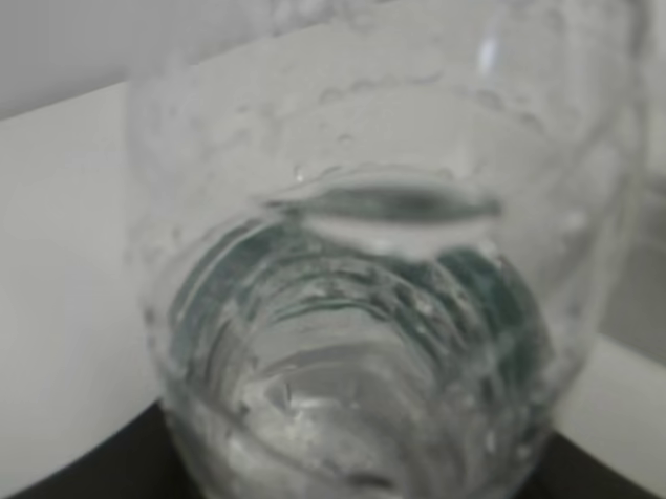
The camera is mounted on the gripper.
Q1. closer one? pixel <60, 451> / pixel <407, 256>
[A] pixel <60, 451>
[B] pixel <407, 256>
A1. A

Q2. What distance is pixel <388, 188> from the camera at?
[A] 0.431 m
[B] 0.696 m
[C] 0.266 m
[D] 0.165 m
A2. C

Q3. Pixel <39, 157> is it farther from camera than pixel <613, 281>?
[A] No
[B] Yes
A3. B

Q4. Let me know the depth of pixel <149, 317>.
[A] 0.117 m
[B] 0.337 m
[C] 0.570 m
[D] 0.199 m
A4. D

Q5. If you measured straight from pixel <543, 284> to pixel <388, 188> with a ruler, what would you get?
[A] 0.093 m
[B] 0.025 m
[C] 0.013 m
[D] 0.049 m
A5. A

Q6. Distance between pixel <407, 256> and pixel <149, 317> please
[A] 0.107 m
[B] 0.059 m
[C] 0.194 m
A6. A

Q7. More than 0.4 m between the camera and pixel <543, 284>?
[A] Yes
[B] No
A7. B

